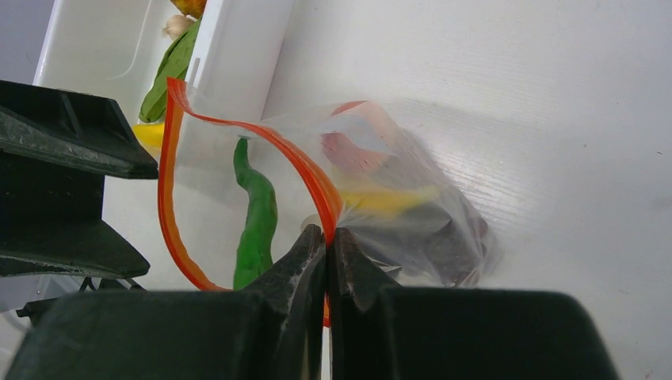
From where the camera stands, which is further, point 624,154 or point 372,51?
point 372,51

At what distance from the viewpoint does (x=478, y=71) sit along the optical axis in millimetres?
352

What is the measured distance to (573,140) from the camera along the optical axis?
0.31 m

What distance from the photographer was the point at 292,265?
0.316ft

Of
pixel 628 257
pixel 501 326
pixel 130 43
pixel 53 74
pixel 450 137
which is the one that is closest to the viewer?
pixel 501 326

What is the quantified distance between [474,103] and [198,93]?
0.28 meters

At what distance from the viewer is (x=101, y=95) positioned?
0.52m

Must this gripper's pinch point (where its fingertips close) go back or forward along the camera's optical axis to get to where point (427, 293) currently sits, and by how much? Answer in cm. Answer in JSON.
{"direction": "back", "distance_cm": 11.5}

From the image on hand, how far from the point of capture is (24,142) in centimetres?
15.1

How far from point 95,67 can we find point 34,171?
0.41 m

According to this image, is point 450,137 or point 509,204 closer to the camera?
point 509,204

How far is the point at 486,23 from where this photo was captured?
35.4 centimetres

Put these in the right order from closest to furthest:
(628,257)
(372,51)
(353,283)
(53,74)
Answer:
(353,283) < (628,257) < (372,51) < (53,74)

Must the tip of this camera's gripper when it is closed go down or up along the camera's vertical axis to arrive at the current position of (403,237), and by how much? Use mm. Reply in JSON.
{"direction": "down", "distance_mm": 27}

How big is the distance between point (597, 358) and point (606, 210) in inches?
13.34

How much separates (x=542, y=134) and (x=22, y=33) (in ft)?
2.48

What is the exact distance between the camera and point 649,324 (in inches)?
10.76

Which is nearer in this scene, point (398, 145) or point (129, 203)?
point (398, 145)

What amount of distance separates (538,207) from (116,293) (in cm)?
35.3

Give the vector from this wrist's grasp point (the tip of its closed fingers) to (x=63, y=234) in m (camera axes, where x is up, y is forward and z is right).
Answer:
(-0.007, 0.034, -0.144)

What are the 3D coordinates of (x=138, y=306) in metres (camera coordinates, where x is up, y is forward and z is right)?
(-0.012, 0.033, -0.019)

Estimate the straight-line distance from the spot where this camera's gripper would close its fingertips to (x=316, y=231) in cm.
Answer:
1.3

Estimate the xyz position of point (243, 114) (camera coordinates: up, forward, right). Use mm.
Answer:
(90, 414, -109)

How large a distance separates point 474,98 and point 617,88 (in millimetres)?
118

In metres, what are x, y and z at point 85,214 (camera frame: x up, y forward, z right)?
(-0.016, 0.211, -0.155)

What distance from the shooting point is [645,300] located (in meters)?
0.28

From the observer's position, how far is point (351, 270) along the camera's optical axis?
0.303ft
